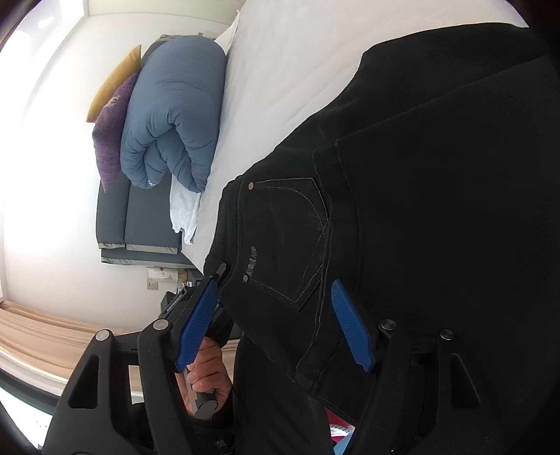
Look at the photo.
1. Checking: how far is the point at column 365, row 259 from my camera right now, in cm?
Estimated at 14.3cm.
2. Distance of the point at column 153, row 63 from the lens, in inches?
Its depth is about 25.6in.
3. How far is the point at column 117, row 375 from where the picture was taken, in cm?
Roughly 5.1cm from the viewpoint.
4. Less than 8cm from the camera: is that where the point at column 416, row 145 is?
no
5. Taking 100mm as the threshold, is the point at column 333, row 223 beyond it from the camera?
yes
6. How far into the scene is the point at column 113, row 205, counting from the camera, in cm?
I'd say 132.6cm.
